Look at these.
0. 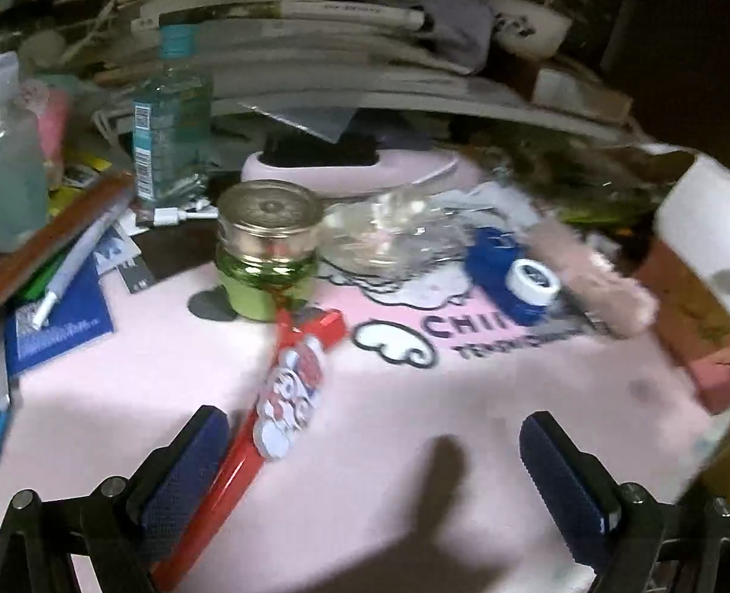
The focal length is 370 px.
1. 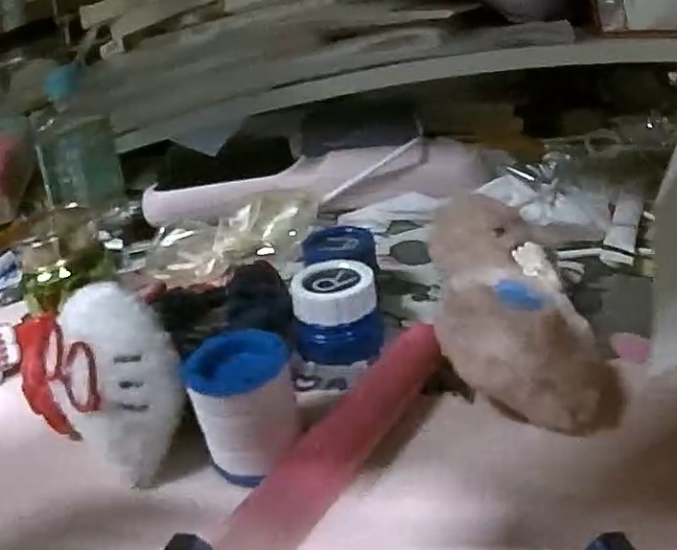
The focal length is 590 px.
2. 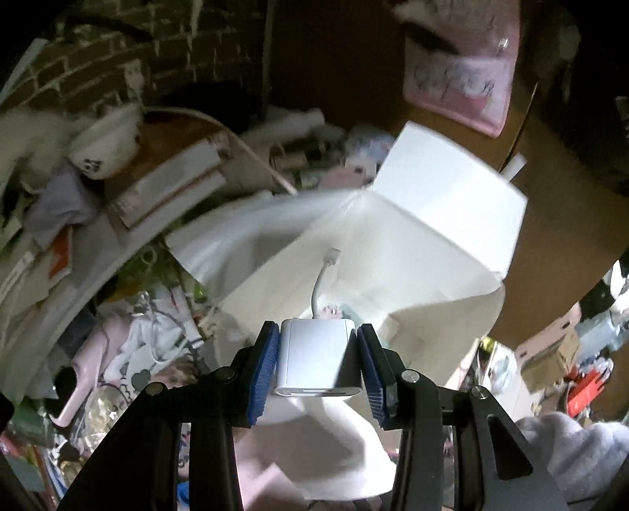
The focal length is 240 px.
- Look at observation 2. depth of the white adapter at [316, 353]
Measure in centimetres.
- 11.1cm
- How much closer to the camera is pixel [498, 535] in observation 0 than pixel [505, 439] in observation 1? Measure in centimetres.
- 5.1cm
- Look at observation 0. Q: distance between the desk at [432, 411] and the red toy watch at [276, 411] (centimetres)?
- 6.6cm
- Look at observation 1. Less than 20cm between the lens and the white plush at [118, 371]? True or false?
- true
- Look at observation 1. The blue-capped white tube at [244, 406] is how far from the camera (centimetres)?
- 14.2cm
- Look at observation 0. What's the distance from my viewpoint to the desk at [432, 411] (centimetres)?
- 14.3cm
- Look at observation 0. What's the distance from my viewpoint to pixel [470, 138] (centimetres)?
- 38.2cm
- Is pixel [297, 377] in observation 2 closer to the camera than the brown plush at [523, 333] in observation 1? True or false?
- true
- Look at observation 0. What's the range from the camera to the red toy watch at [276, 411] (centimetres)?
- 10.7cm
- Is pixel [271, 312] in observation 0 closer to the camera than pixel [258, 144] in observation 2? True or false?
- true
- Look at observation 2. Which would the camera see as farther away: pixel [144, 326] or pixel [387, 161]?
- pixel [144, 326]
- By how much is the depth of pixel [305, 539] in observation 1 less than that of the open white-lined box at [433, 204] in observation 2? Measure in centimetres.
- 3.7cm
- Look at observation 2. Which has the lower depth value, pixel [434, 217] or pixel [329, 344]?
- pixel [329, 344]
